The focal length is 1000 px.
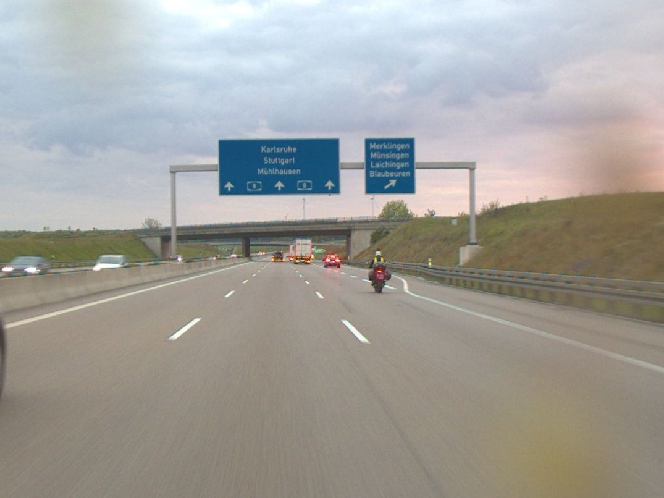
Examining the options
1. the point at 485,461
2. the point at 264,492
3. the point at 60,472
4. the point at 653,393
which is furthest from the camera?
the point at 653,393

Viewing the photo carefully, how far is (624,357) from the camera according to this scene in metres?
15.6

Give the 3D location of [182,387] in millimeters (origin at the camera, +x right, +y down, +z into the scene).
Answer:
(-1722, 1514, 11415)

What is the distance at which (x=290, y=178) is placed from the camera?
245 feet

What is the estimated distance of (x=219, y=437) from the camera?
833 centimetres

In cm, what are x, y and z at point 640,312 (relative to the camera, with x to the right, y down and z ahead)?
(780, 153, 2559)

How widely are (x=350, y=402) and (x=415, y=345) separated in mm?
7023

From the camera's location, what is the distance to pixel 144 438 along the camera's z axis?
27.2 feet

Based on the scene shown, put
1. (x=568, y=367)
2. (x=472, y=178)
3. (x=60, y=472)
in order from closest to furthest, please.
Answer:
1. (x=60, y=472)
2. (x=568, y=367)
3. (x=472, y=178)

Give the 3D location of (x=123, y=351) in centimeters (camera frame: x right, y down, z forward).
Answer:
(-324, 152, 1541)

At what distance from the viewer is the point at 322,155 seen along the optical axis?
245ft

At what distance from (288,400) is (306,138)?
64.6 metres

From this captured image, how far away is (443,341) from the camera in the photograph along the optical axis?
18046 millimetres

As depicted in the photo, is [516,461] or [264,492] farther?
[516,461]

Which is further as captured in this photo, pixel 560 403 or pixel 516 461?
pixel 560 403

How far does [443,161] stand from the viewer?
248 ft

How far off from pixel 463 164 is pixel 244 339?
59.1 meters

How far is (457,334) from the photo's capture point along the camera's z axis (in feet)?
64.1

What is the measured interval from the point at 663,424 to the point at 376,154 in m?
66.1

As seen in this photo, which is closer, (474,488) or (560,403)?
(474,488)

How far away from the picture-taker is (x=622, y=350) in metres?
16.8

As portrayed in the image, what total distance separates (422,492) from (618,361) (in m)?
9.32

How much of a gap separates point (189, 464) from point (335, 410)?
2823 mm
